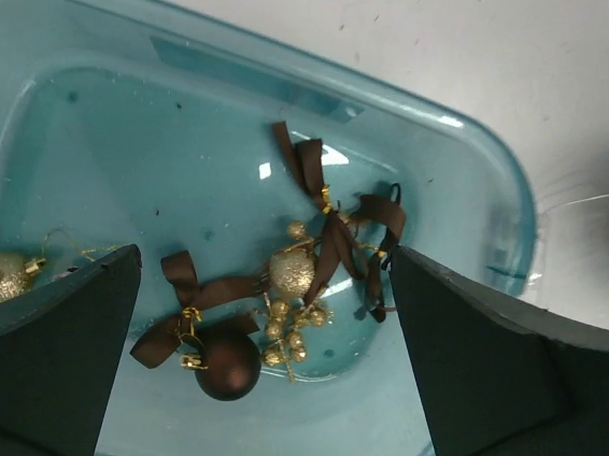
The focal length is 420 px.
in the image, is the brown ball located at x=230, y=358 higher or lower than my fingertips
In the image, the brown ball located at x=230, y=358 appears lower than the fingertips.
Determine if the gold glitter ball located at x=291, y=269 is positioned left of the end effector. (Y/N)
N
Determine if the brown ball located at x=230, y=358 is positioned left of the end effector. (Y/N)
Y
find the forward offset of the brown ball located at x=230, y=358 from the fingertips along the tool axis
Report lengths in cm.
Around 2.0 cm to go.
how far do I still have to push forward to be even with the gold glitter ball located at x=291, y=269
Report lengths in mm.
Still 65 mm.
